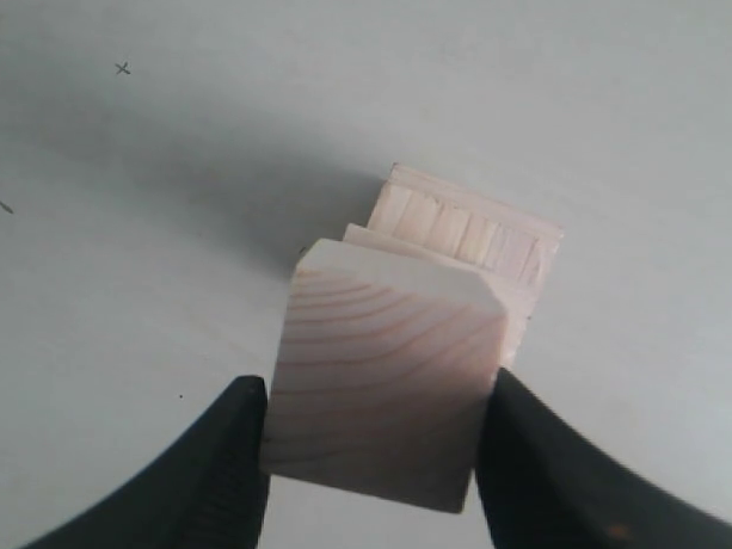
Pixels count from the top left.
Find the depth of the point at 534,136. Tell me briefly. The point at 534,136 is at a depth of 32.9 cm.
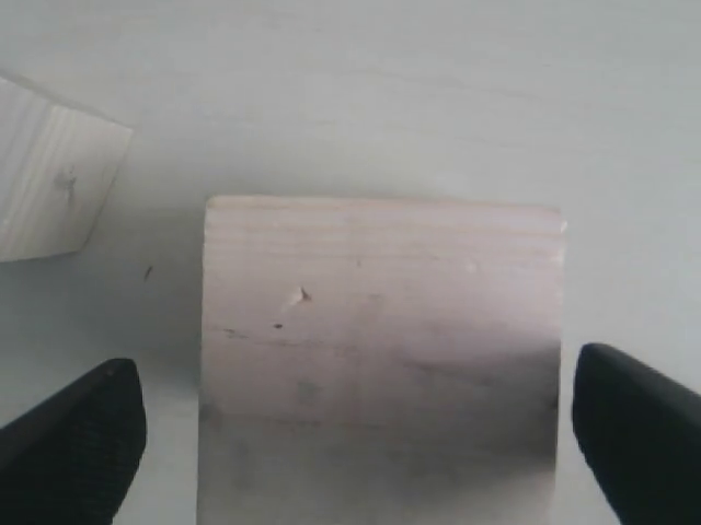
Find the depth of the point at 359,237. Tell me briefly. The point at 359,237 is at a depth of 11.0 cm.
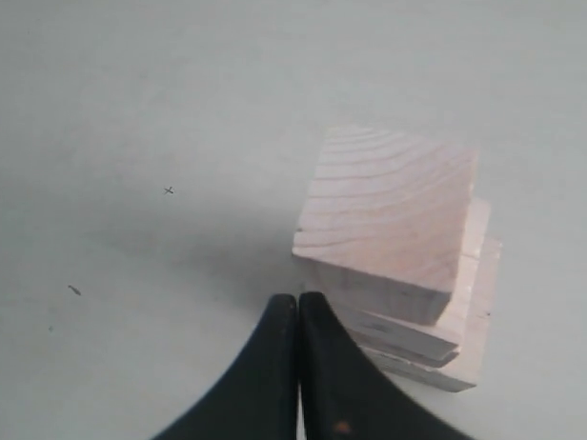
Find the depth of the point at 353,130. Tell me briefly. The point at 353,130 is at a depth of 12.4 cm.
